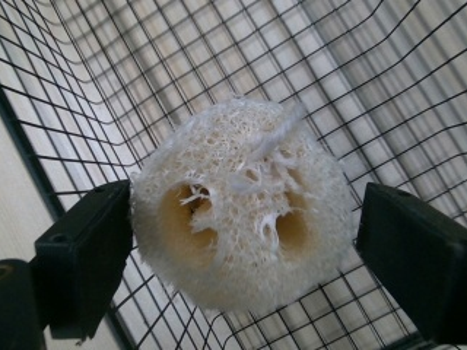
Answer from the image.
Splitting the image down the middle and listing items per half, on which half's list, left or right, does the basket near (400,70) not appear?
Left.

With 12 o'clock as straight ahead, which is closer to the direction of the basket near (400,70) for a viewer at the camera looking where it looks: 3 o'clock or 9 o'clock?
3 o'clock.

